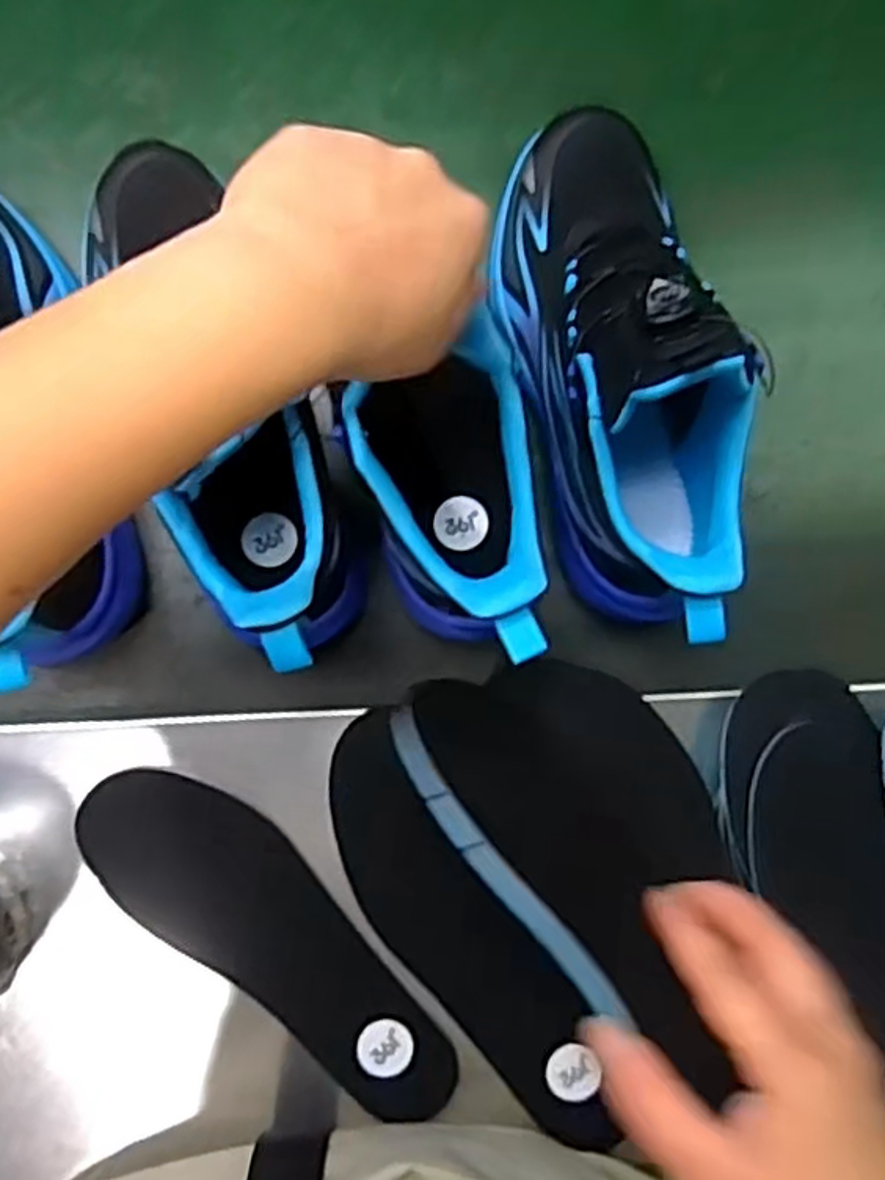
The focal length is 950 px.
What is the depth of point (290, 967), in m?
0.46
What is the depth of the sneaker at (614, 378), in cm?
43.4
